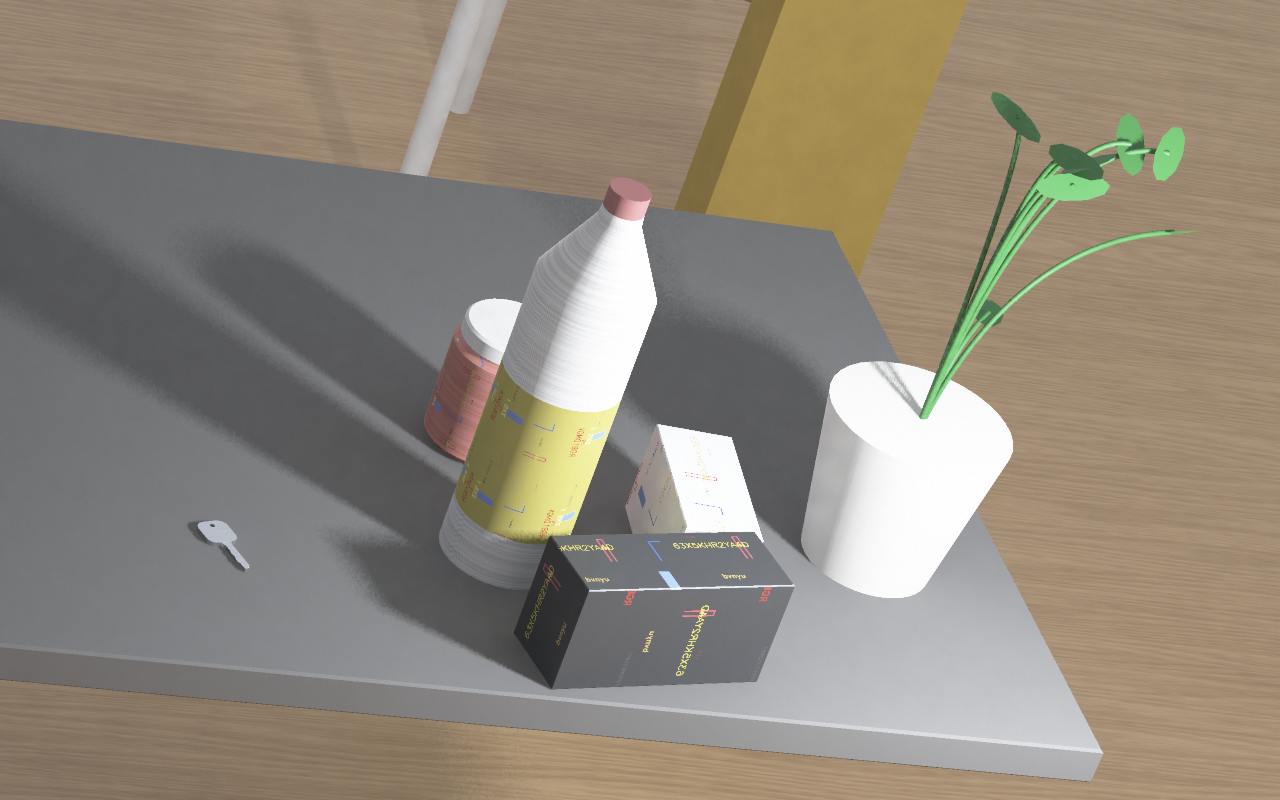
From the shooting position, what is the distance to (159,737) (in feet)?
15.945

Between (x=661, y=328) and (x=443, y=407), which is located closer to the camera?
(x=443, y=407)

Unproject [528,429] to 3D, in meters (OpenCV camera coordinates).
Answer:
(-0.077, 0.020, 3.819)

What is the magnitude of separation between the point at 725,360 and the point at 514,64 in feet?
6.316

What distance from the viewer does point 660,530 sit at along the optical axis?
3937mm

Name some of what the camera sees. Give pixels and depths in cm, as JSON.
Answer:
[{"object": "bottle", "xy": [554, 394], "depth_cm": 380.2}, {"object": "key", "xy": [221, 539], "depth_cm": 381.7}]

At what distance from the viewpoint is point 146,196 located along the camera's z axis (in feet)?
13.725

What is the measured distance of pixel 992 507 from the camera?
5.651 meters

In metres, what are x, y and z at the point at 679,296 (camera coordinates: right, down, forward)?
(0.031, -0.081, 4.313)

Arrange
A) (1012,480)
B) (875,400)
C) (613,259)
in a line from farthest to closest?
(1012,480)
(875,400)
(613,259)

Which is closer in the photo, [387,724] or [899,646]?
[899,646]

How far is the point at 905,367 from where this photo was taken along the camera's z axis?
4.064 metres

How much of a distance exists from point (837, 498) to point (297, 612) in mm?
444

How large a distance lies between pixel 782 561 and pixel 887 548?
0.083 meters

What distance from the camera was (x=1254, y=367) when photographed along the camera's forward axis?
6086 millimetres

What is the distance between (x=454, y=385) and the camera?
3982mm

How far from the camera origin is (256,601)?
12.379 ft

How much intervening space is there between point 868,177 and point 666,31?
112.3cm
